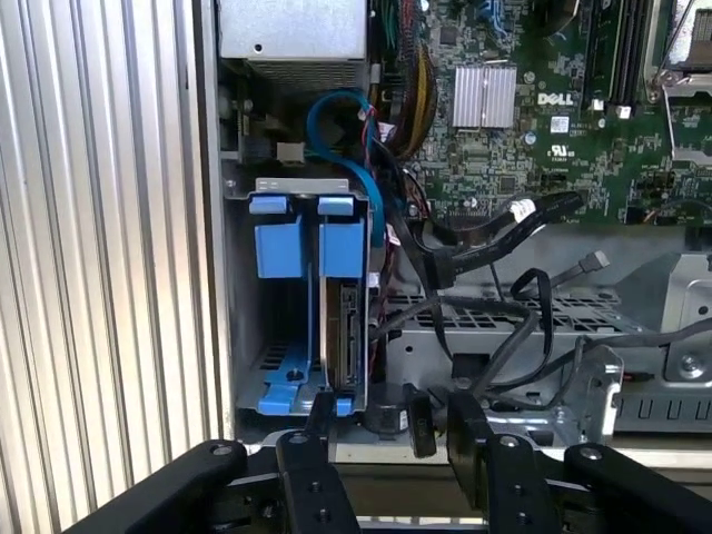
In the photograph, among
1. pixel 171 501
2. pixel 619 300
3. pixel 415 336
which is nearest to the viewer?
pixel 171 501

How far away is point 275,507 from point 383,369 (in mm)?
188

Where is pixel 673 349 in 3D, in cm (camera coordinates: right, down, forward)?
(20.2, 4.9, 27.7)

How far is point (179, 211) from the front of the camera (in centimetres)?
36.9

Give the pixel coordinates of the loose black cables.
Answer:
(502, 223)

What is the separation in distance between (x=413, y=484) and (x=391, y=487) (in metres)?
0.012

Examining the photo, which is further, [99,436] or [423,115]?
[99,436]

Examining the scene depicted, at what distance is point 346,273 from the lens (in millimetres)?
216

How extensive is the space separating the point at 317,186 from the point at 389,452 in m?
0.137

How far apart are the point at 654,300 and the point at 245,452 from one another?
28.3 cm

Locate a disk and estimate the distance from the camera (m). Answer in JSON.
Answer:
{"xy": [342, 333], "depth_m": 0.228}

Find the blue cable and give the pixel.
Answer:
[314,126]

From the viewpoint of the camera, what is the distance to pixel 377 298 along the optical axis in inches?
10.86

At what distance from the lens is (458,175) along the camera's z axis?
1.104ft

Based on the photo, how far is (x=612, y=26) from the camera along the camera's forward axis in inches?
11.37

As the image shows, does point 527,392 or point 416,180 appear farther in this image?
point 416,180

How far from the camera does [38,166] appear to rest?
1.189ft

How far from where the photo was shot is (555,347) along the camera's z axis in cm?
27.8

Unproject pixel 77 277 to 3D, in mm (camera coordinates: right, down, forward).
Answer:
(-246, 5, 384)

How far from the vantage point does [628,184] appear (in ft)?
1.105
